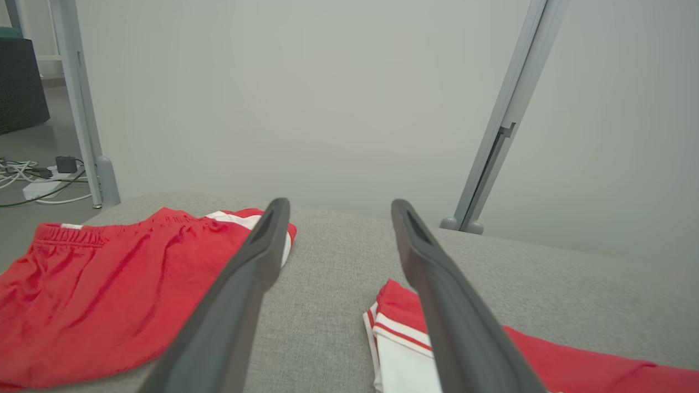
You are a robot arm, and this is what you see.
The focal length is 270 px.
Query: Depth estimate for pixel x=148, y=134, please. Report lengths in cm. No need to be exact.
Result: About 70 cm.
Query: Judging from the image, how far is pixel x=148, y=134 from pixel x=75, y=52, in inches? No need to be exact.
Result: Roughly 10 in.
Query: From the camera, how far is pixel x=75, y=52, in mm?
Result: It's 629 mm away.
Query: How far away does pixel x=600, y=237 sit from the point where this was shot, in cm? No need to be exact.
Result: 71 cm.
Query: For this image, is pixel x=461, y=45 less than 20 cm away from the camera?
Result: no
